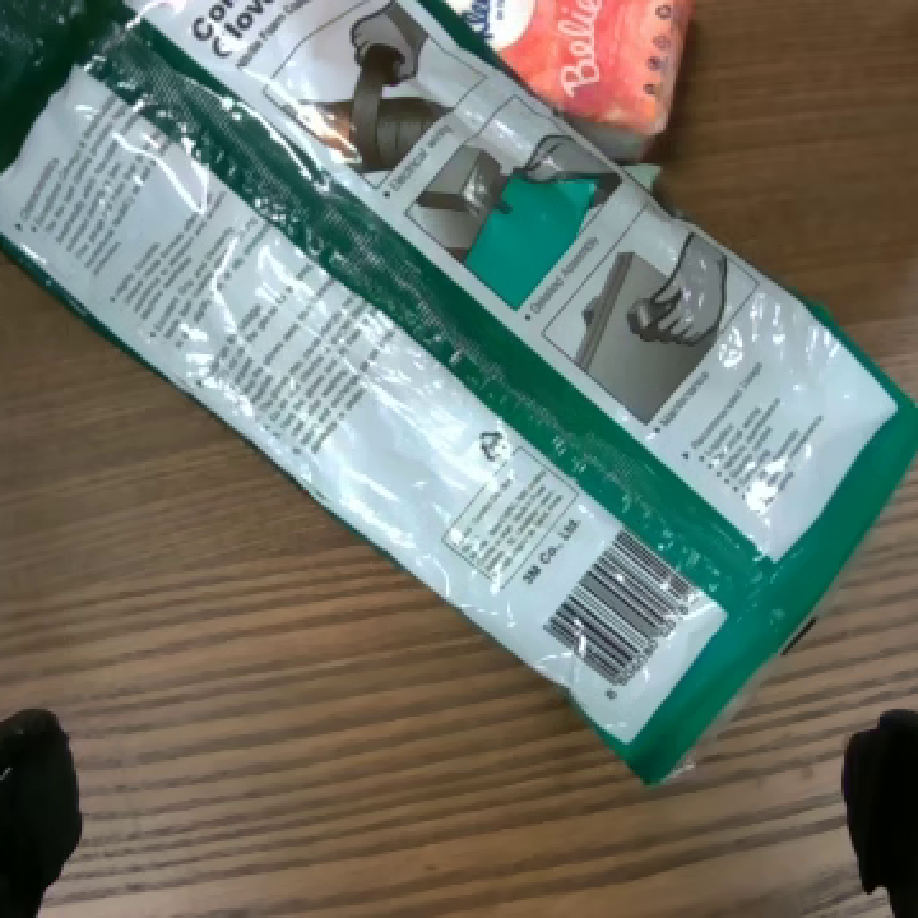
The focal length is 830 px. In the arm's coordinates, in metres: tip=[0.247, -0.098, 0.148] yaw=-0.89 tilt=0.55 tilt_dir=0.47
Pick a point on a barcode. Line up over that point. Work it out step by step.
Barcode: pixel (628, 603)
Where the gripper would land: (401, 609)
Offset right in the image ~ 0.062 m
Offset up in the image ~ 0.005 m
Image right, in the arm's axes = (cos(yaw), sin(yaw)) = (cos(-0.89), sin(-0.89)) = (0.629, -0.777)
Image up, in the arm's axes = (-sin(yaw), cos(yaw)) = (0.777, 0.629)
Move = offset right * image right + offset up * image up = 0.062 * (0.629, -0.777) + 0.005 * (0.777, 0.629) = (0.043, -0.045) m
New position = tip + move = (0.247, -0.098) + (0.043, -0.045) = (0.290, -0.143) m
Distance to move = sqrt(0.043**2 + (-0.045)**2) = 0.062 m
Lined up before the move (within 0.02 m)? 0.062 >= 0.02, so no
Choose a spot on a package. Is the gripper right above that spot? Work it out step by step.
Package: pixel (600, 429)
Where the gripper would land: (401, 609)
Offset right in the image ~ 0.051 m
Offset up in the image ~ 0.053 m
Image right, in the arm's axes = (cos(yaw), sin(yaw)) = (cos(-0.89), sin(-0.89)) = (0.629, -0.777)
Image up, in the arm's axes = (-sin(yaw), cos(yaw)) = (0.777, 0.629)
Move = offset right * image right + offset up * image up = 0.051 * (0.629, -0.777) + 0.053 * (0.777, 0.629) = (0.073, -0.006) m
New position = tip + move = (0.247, -0.098) + (0.073, -0.006) = (0.320, -0.104) m
Distance to move = sqrt(0.073**2 + (-0.006)**2) = 0.073 m
Lined up (within 0.02 m)? 0.073 >= 0.02, so no
